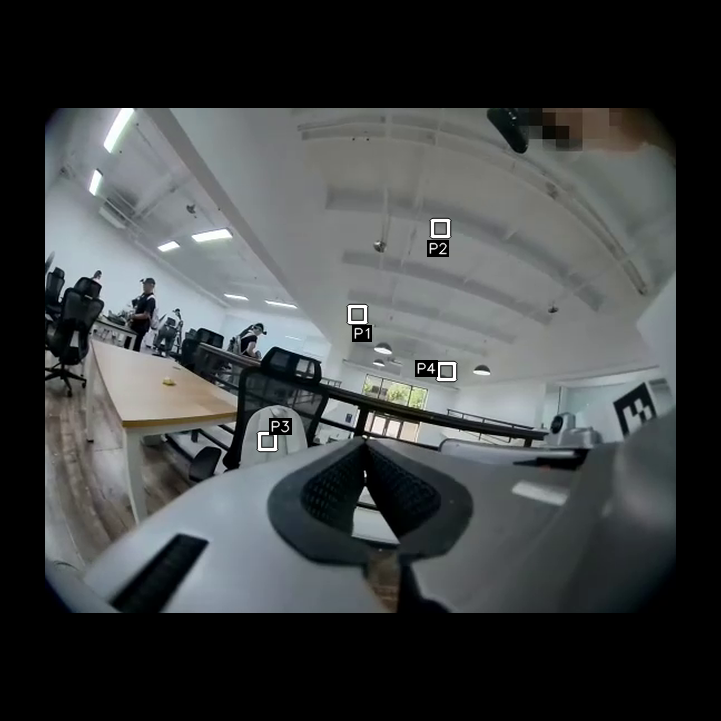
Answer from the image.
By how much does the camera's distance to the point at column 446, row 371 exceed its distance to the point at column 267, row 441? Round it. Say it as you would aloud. Six hundred thirty-five centimetres.
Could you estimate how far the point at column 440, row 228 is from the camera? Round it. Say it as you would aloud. One hundred ninety-seven centimetres.
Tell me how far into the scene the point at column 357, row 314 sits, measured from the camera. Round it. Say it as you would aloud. Five hundred sixty-two centimetres.
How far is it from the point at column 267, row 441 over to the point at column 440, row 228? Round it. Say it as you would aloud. Three hundred eleven centimetres.
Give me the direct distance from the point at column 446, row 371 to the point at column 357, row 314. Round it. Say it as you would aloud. Four hundred sixty-one centimetres.
